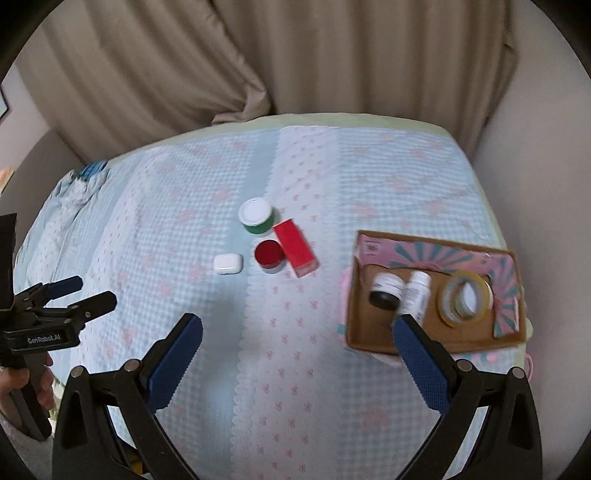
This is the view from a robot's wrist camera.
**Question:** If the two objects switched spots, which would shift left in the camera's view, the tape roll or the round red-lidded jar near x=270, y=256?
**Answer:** the tape roll

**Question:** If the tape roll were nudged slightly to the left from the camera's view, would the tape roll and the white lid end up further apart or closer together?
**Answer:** closer together

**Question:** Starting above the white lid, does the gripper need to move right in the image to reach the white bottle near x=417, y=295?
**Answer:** yes

